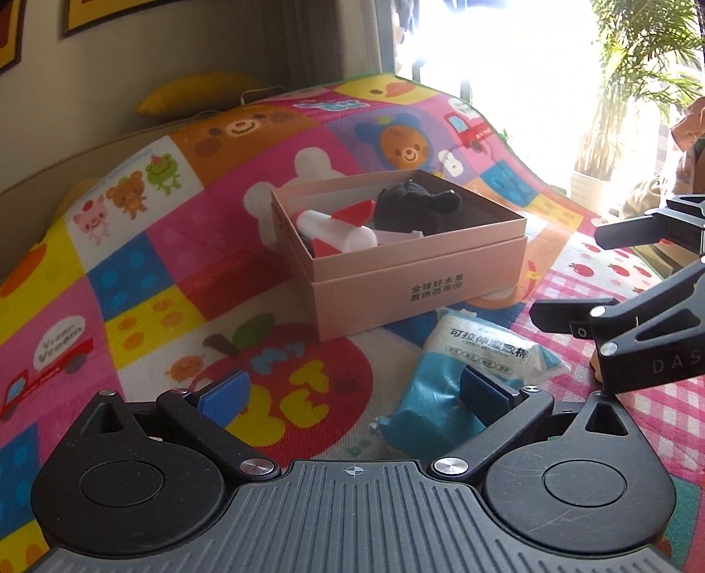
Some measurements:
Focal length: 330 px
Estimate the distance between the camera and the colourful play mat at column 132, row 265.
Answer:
~13.2 inches
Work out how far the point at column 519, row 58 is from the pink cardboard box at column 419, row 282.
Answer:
~91.2 inches
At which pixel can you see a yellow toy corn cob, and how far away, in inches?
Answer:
I can't see the yellow toy corn cob here.
